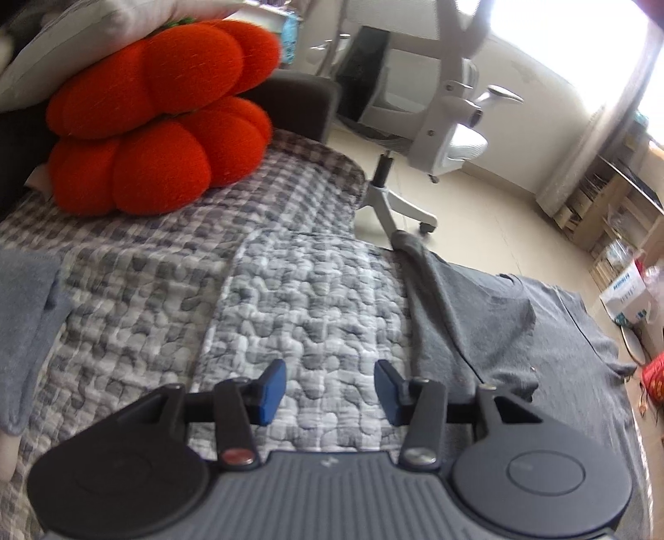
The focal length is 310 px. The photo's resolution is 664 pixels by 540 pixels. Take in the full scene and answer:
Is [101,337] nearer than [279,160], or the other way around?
[101,337]

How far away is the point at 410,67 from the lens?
594 millimetres

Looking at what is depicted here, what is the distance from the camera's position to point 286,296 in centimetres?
28.7

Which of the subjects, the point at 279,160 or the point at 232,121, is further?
the point at 279,160

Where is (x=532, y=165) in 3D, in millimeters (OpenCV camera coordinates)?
(1559, -974, 1863)

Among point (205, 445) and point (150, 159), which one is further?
point (150, 159)

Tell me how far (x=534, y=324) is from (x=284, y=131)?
55.9 cm

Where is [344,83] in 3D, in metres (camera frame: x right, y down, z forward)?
(0.039, -0.547, 0.679)

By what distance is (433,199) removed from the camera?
1533 mm

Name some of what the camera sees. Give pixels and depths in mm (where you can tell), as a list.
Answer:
- folded blue-grey garment (25,332)
- white office chair (448,137): 632 mm
- white pillow (83,46)

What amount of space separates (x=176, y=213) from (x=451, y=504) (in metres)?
0.406

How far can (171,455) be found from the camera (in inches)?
2.42

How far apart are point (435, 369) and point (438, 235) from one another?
1.138 m

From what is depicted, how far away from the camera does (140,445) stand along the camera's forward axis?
63 millimetres

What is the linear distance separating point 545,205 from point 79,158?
2.609m

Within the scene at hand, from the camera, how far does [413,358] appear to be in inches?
10.82

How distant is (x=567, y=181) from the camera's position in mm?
1686

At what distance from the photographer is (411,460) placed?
0.215 feet
